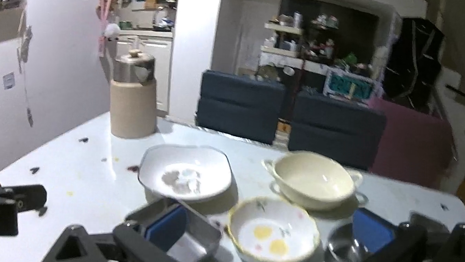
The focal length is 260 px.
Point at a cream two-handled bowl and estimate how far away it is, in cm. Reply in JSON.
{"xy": [312, 180], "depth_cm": 62.0}
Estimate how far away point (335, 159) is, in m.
1.064
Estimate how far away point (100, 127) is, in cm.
65.6
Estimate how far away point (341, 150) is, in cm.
104.4
